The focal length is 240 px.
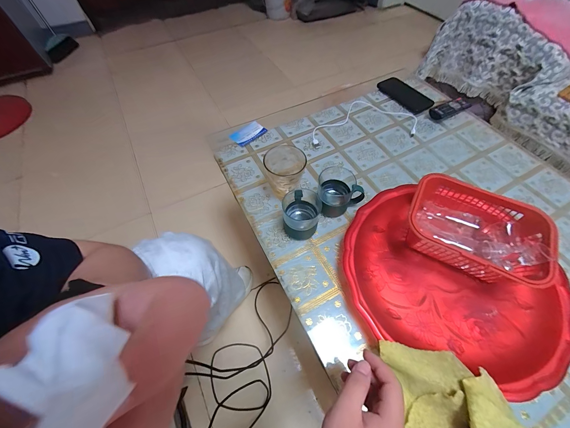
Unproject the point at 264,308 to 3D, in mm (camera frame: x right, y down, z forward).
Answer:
(-70, 326, 842)

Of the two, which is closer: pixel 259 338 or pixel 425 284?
pixel 425 284

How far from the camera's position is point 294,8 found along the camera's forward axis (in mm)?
1953

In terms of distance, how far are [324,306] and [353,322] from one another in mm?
54

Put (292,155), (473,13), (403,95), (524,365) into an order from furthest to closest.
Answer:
(473,13) > (403,95) > (292,155) > (524,365)

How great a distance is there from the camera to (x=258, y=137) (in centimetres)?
65.7

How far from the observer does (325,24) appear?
2037 mm

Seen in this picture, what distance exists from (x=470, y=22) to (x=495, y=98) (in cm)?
29.7

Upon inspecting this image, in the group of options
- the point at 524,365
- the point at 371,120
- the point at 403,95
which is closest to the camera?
the point at 524,365

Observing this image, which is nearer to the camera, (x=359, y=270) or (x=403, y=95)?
(x=359, y=270)

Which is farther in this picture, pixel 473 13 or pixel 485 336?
pixel 473 13

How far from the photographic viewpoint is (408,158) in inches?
24.06

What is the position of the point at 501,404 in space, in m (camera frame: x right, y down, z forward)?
(0.275, 0.242, 0.309)

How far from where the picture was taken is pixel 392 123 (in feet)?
2.224

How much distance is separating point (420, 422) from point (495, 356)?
0.155 metres

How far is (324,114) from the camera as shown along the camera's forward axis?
27.65 inches

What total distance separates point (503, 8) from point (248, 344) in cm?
140.3

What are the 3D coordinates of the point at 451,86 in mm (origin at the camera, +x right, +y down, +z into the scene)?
(717, -551, 1054)

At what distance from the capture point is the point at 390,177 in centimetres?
57.5

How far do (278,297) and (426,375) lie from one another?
1.847ft

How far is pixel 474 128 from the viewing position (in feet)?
2.189

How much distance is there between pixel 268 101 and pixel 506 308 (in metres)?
1.675

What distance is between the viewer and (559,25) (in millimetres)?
773
